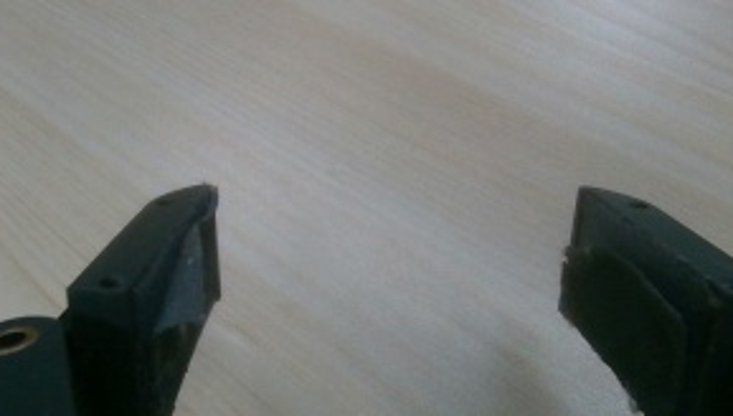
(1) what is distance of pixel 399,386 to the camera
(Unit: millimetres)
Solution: Around 128 millimetres.
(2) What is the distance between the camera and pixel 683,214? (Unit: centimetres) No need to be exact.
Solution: I'd say 14 centimetres.
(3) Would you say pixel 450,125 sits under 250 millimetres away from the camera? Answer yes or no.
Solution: yes
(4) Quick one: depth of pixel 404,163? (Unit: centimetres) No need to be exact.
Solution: 15 centimetres or so.
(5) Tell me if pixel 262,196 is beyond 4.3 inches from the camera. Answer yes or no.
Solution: yes
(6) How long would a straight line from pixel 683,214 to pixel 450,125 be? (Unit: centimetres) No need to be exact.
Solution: About 6 centimetres, straight-line.
